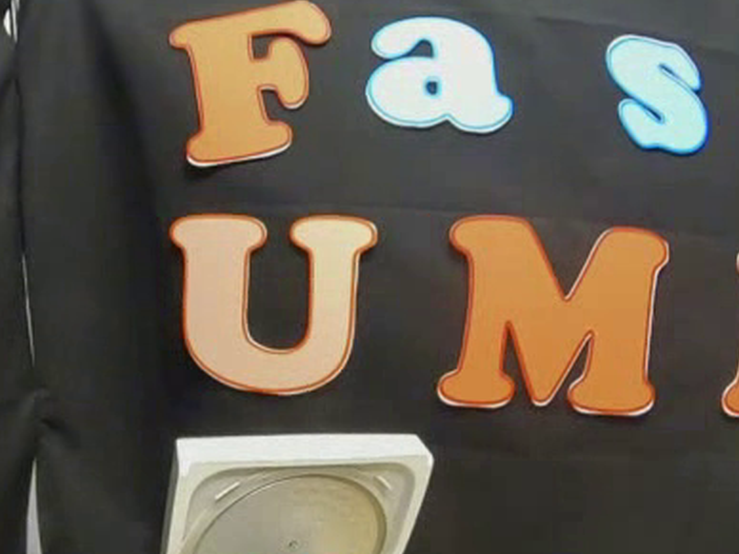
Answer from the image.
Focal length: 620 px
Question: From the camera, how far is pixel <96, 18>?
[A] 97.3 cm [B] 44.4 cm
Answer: A

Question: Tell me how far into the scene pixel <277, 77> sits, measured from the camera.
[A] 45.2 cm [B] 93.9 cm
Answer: B

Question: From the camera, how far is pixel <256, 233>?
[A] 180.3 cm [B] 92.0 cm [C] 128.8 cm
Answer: B

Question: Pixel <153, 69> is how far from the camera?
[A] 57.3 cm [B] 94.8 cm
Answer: B

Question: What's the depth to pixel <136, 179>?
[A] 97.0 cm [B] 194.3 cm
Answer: A

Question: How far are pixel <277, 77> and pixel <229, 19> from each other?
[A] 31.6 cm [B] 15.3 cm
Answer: B

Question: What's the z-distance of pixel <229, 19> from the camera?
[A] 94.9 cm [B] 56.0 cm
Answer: A

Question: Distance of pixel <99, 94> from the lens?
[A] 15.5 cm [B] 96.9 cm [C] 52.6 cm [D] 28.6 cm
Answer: B

